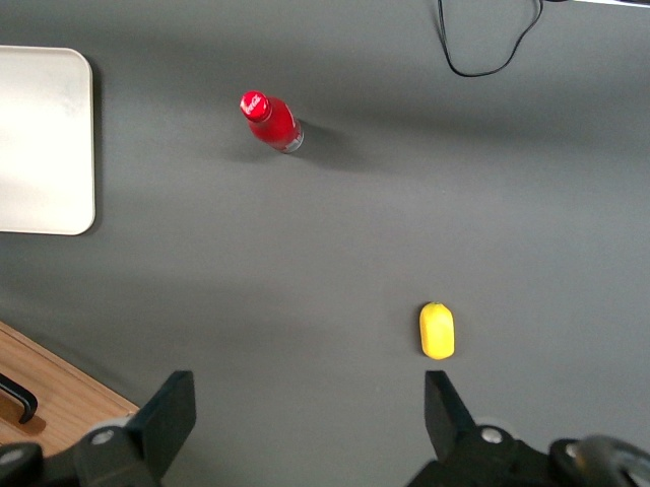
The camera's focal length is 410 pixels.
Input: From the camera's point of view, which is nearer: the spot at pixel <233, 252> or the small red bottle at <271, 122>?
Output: Going with the small red bottle at <271, 122>.
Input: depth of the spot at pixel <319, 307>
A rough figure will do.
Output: The spot at pixel <319, 307> sits about 601 millimetres away.
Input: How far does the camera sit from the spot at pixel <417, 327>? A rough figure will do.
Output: The depth is 603 millimetres.
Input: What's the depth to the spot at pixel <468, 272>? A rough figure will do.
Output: It's roughly 591 millimetres from the lens.
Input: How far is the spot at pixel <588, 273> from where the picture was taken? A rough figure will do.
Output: Roughly 591 millimetres.
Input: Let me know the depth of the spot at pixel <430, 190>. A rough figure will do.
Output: Maybe 575 millimetres.
